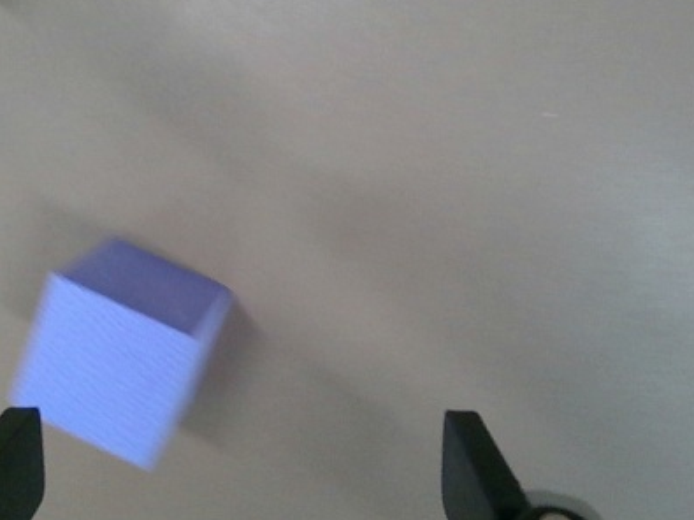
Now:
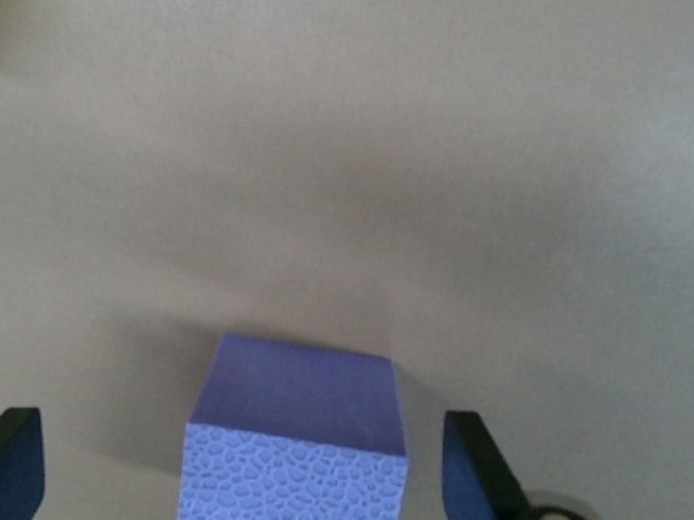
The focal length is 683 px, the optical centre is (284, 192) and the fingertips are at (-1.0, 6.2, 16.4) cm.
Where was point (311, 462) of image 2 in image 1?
[133, 328]
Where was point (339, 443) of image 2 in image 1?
[157, 319]
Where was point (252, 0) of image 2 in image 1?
[190, 0]
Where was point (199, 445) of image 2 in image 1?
[62, 296]
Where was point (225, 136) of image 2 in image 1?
[147, 89]
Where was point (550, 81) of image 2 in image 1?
[394, 112]
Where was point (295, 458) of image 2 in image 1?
[123, 322]
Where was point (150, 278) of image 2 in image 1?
[68, 180]
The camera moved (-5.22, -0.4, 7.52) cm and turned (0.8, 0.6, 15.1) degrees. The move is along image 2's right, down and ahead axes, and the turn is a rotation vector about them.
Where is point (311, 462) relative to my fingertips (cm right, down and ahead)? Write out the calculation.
In image 1: (133, 328)
Lens distortion: small
With the camera's turn undone = (133, 328) rotated by (-0.8, -0.6, -15.1) degrees = (167, 374)
Parallax in x = 167 - 311 = -144 px
Pixels from centre = 167 - 284 = -117 px
Depth = (focal length · move right - pixels from centre · move ahead) / parallax = (683 · (-5.22) - (-117) · 7.52) / (-144) = (-3565.26 - (-879.84)) / (-144) = -2685.42 / (-144) = 18.6 cm
Right of the camera = (x - centre x) · depth / focal length = (311 - 284) · 18.6 / 683 = 0.7 cm
Down from the camera = (y - centre y) · depth / focal length = (462 - 192) · 18.6 / 683 = 7.4 cm
From the fingertips = (right, down, depth) - fingertips = (0.7, 7.4, 18.6) - (-1.0, 6.2, 16.4) = (1.7, 1.2, 2.2) cm
Between the fingers? no
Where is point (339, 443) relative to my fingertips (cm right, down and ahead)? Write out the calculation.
In image 1: (157, 319)
Lens distortion: small
With the camera's turn undone = (157, 319) rotated by (-0.8, -0.6, -15.1) degrees = (188, 359)
Parallax in x = 188 - 339 = -151 px
Pixels from centre = 188 - 284 = -96 px
Depth = (focal length · move right - pixels from centre · move ahead) / parallax = (683 · (-5.22) - (-96) · 7.52) / (-151) = (-3565.26 - (-721.92)) / (-151) = -2843.34 / (-151) = 18.8 cm
Right of the camera = (x - centre x) · depth / focal length = (339 - 284) · 18.8 / 683 = 1.5 cm
Down from the camera = (y - centre y) · depth / focal length = (443 - 192) · 18.8 / 683 = 6.9 cm
From the fingertips = (right, down, depth) - fingertips = (1.5, 6.9, 18.8) - (-1.0, 6.2, 16.4) = (2.5, 0.7, 2.4) cm
Between the fingers? no
